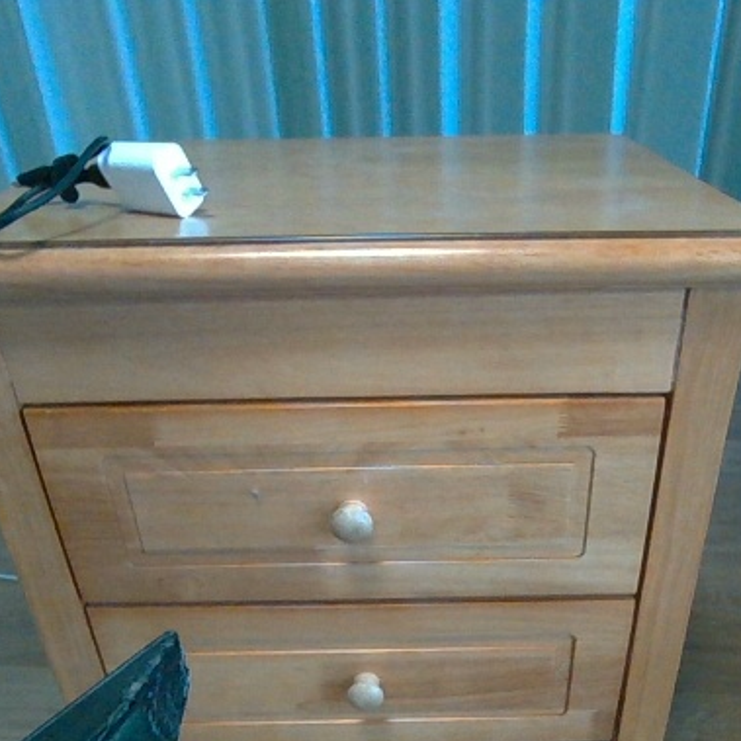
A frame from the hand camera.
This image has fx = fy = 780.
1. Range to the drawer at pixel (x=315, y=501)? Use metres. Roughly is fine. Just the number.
0.48
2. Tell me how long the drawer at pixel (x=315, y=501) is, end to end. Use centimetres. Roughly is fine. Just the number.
37
